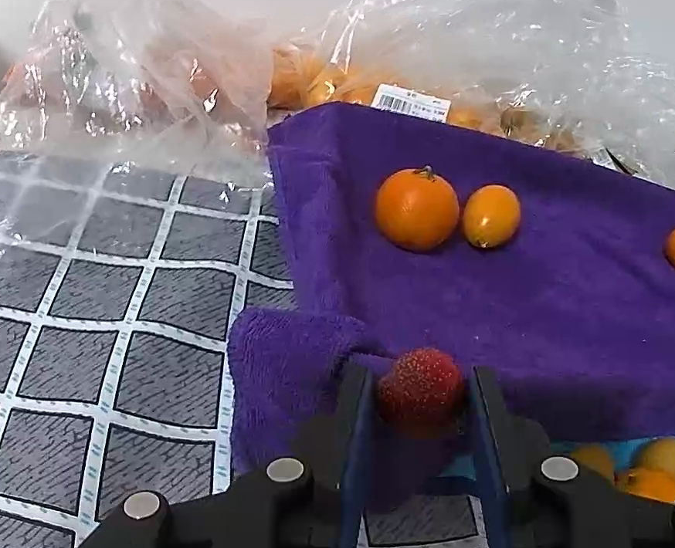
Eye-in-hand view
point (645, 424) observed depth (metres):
0.163
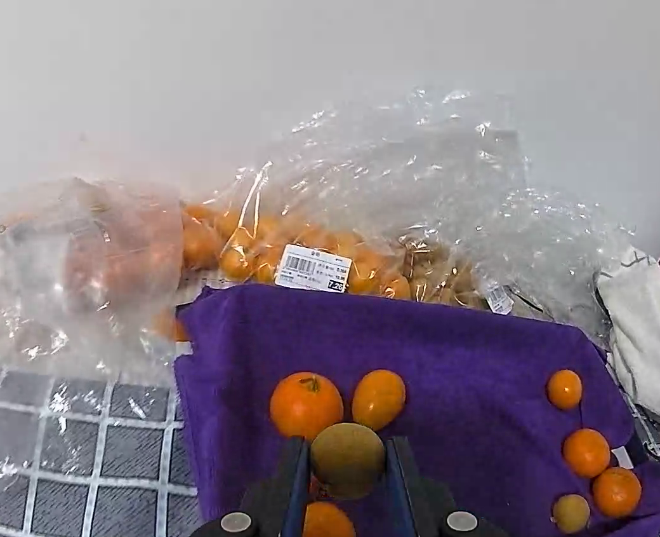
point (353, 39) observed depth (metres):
0.317
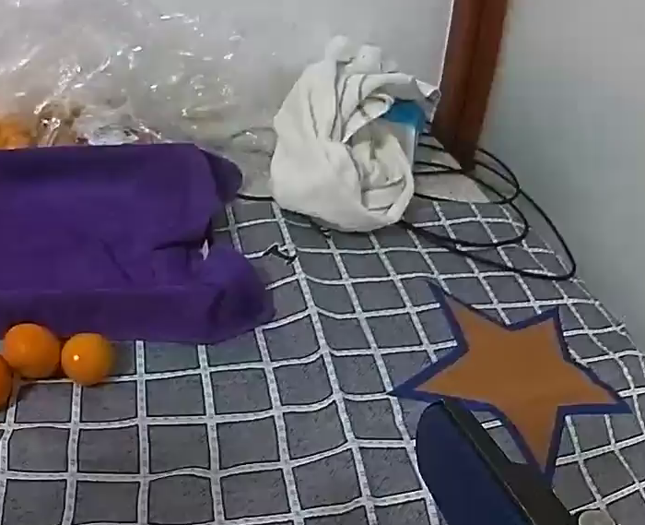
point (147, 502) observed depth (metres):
0.286
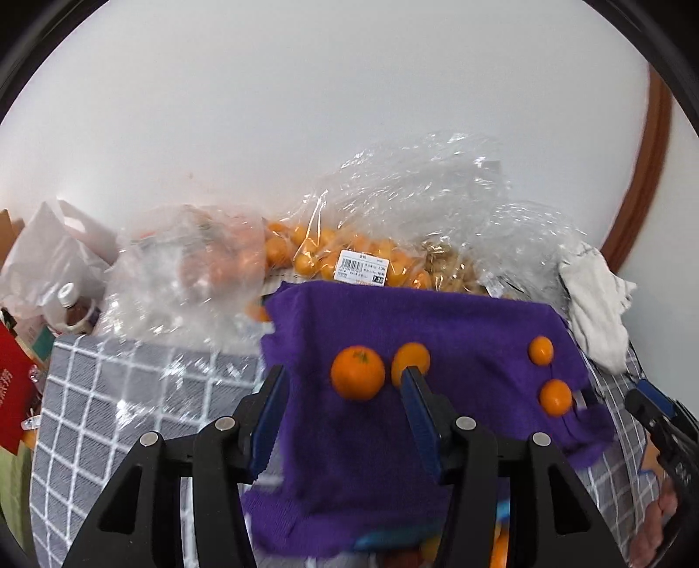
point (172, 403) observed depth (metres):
0.182
